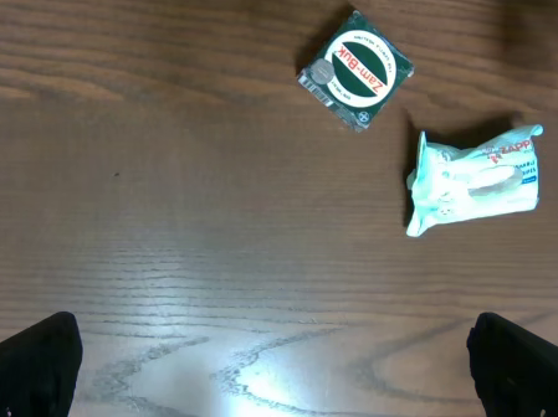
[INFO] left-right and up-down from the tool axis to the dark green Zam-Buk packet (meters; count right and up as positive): 0.064, 0.024
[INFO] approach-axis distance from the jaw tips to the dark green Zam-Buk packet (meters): 0.237
